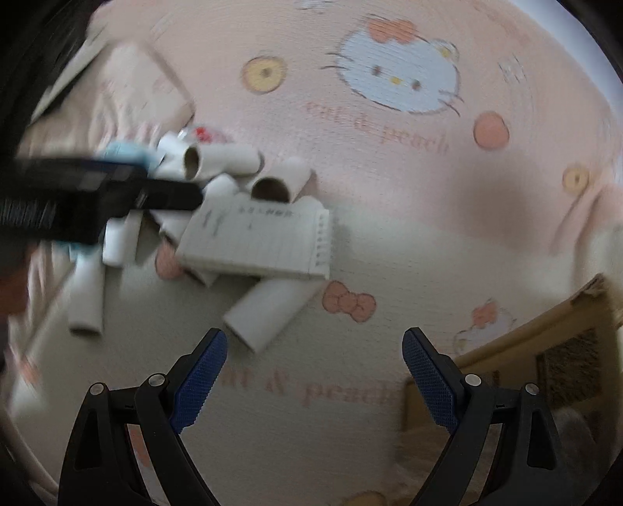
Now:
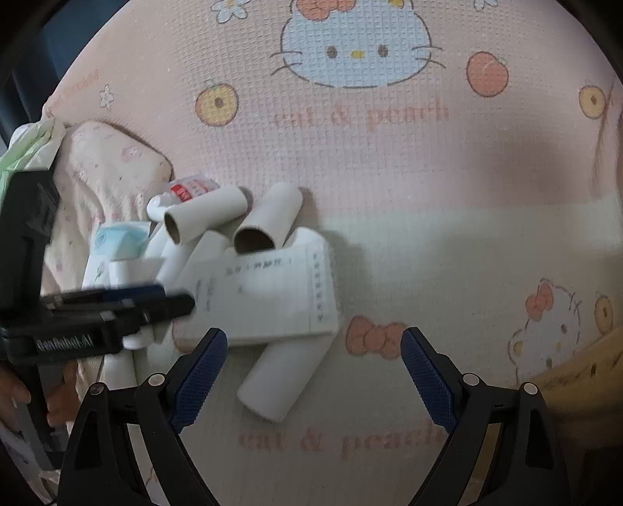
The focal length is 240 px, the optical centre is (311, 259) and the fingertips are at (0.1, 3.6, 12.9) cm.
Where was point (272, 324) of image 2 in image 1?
[274, 260]
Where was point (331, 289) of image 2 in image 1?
[329, 245]
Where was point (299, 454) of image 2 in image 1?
[264, 395]
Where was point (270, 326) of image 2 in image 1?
[273, 261]
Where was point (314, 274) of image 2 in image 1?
[317, 231]
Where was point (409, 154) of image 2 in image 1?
[405, 171]
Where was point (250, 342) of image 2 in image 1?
[250, 271]
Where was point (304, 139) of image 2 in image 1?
[325, 130]
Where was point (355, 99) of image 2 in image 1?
[379, 114]
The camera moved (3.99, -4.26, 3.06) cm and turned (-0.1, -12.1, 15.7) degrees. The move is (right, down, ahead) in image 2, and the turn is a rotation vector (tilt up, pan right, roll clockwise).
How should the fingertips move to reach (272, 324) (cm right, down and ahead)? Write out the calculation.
Match in image 1: (274, 260)
Lens distortion: small
Without the rotation = (274, 260) rotated by (0.1, 12.1, -15.7) degrees = (326, 263)
Parallax in y = 263 − 324 = -61 px
Pixels from centre = 263 − 259 = 4 px
Depth = (focal length × move down − pixels from centre × move ahead) ÷ parallax = (240 × (-4.26) − 4 × 3.06) ÷ (-61) = (-1022.4 − 12.24) ÷ (-61) = -1034.64 ÷ (-61) = 17.0 cm
Right of the camera ≈ -2.8 cm
Down from the camera ≈ 4.8 cm
From the fingertips = (right, down, depth) − fingertips = (-2.8, 4.8, 17.0) − (0.1, 3.6, 12.9) = (-2.9, 1.2, 4.1) cm
Would closing now pinch that exact spot? no
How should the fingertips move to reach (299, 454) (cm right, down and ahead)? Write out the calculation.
Match in image 1: (264, 395)
Lens distortion: too large to triangulate
Depth ≈ 14.8 cm
Right of the camera ≈ -0.9 cm
Down from the camera ≈ 16.0 cm
From the fingertips = (right, down, depth) − fingertips = (-0.9, 16.0, 14.8) − (0.1, 3.6, 12.9) = (-1.0, 12.4, 1.9) cm
Would closing now pinch that exact spot? no
